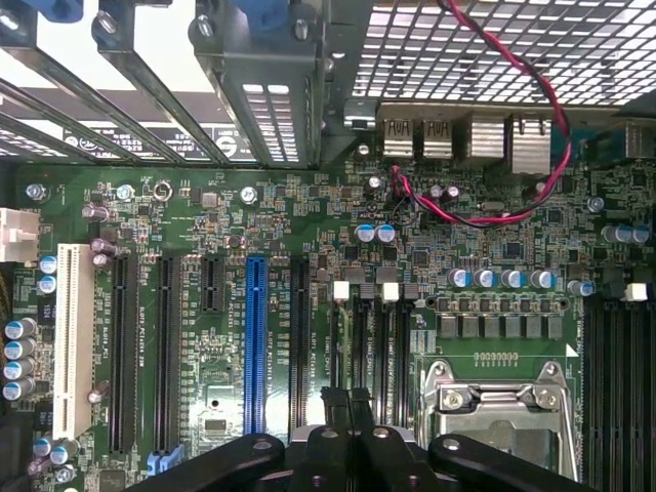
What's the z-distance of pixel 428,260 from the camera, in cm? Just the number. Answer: 19.8
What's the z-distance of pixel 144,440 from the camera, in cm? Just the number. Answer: 19.1
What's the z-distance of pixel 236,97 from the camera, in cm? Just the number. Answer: 10.9
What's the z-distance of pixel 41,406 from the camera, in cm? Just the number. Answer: 18.8
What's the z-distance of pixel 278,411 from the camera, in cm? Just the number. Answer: 19.4
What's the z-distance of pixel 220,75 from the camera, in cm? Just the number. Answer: 9.7
